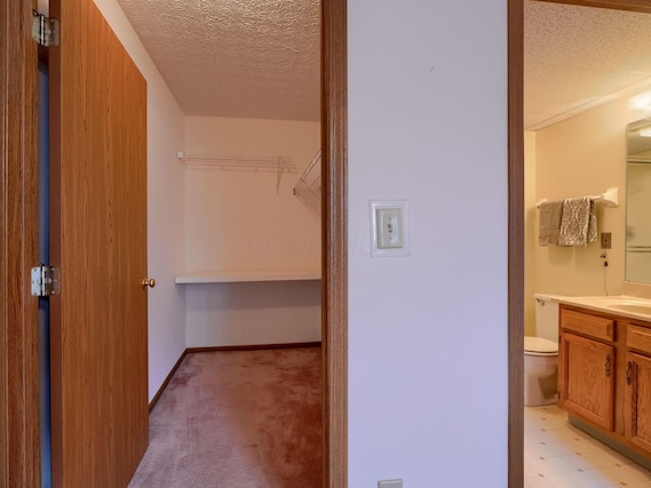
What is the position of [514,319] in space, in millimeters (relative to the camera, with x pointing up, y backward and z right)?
(-231, -971, 576)

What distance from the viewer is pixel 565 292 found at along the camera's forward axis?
2775 mm

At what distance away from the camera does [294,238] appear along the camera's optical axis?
11.6 feet

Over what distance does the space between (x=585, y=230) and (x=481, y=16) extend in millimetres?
2236

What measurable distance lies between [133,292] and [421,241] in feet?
4.63

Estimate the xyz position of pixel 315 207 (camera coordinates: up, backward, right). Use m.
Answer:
(0.41, -3.56, -0.12)

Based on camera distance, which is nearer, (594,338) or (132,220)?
(132,220)

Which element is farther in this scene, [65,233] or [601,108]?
[601,108]

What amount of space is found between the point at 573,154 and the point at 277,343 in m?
3.35

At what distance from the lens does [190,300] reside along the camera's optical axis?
332cm

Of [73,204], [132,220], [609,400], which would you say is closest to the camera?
[73,204]

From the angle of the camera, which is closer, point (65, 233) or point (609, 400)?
point (65, 233)

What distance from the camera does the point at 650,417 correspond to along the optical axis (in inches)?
66.2

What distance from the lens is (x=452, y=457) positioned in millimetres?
956

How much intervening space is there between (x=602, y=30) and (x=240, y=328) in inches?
143

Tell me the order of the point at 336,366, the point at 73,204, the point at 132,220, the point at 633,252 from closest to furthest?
the point at 336,366 → the point at 73,204 → the point at 132,220 → the point at 633,252

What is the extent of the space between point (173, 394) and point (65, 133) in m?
2.12

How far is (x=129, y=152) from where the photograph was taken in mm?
1516

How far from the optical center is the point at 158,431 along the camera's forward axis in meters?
1.94

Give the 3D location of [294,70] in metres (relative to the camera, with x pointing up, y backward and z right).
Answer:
(1.31, -2.35, -0.23)

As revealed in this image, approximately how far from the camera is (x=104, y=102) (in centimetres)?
127

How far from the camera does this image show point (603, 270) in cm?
247

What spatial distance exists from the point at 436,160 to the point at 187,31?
6.03ft
